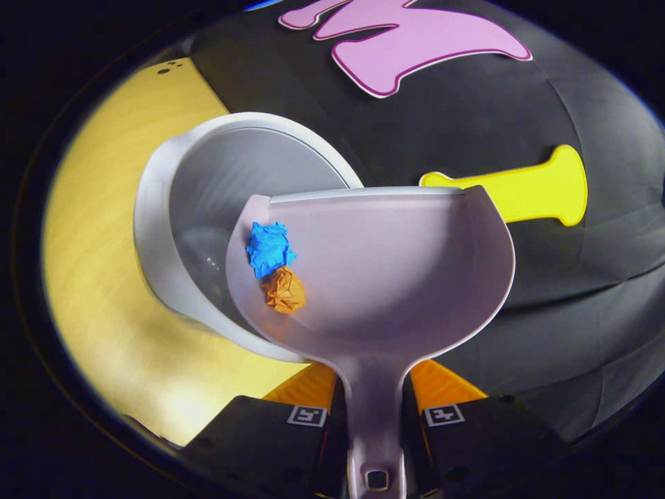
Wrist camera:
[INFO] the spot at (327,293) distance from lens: 0.164 metres.
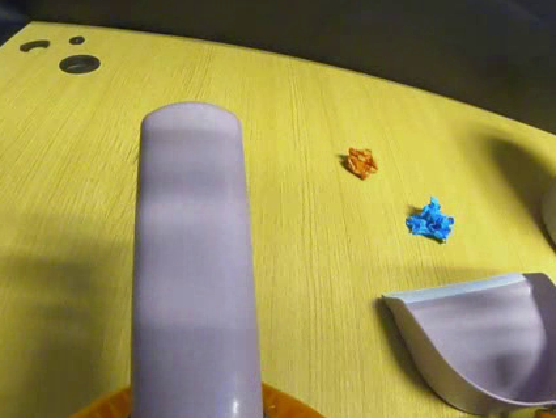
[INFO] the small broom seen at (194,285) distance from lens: 0.115 metres.
